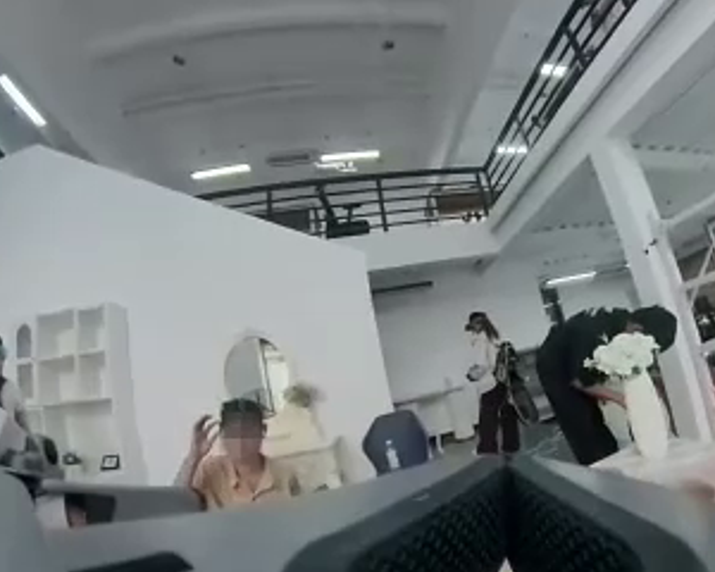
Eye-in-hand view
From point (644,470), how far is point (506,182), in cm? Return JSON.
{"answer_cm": 474.7}
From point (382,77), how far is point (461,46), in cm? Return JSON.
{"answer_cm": 174.4}
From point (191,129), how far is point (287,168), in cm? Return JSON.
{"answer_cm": 212.9}
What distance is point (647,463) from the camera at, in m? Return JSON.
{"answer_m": 0.511}
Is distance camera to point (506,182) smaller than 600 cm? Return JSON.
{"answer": true}
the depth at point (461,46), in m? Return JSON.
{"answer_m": 4.895}
